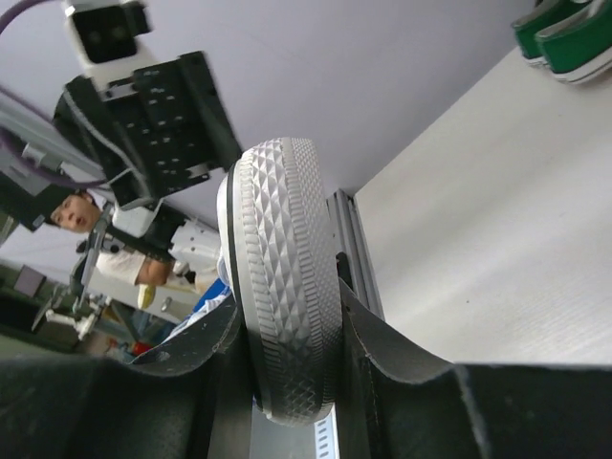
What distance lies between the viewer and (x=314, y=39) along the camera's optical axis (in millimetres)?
669

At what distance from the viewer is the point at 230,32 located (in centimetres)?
66.1

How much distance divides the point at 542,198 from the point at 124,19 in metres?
0.48

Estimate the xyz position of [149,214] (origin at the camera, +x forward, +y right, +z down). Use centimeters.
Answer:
(59.1, -24.7, -2.8)

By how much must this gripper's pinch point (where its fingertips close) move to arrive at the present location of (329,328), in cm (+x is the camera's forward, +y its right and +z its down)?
(-5.3, 1.0, 0.4)

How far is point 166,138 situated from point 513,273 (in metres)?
0.41

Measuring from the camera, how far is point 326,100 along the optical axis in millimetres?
743

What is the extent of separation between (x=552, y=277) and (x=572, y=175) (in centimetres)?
13.5

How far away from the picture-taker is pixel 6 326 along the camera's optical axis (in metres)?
3.23

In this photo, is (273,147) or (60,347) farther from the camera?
(60,347)

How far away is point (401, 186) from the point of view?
71.2 cm

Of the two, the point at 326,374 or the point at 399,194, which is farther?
the point at 399,194

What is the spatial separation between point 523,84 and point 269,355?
65.8 centimetres

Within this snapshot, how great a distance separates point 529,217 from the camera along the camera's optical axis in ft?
1.52

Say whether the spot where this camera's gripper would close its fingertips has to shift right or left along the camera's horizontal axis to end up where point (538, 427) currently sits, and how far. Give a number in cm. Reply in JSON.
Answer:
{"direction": "right", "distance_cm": 2.3}

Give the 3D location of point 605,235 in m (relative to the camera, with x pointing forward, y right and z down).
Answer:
(0.384, 0.311, 0.003)

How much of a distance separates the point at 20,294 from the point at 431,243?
3865 millimetres

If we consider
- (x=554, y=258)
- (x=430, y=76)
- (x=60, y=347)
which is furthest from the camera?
(x=60, y=347)

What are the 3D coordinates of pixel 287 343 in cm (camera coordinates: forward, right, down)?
(9.3, -0.5, 2.8)

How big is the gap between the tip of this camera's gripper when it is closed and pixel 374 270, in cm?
52.5

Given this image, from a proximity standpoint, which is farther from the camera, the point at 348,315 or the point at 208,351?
the point at 348,315

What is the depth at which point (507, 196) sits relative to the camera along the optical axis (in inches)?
19.94

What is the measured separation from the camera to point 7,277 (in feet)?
10.26

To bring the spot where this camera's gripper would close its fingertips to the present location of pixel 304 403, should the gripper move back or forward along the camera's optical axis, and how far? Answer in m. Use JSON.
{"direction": "back", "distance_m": 0.047}

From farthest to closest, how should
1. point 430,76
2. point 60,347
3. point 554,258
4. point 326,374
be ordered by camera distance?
1. point 60,347
2. point 430,76
3. point 554,258
4. point 326,374

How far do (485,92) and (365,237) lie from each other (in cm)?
33.2

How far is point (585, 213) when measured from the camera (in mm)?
411
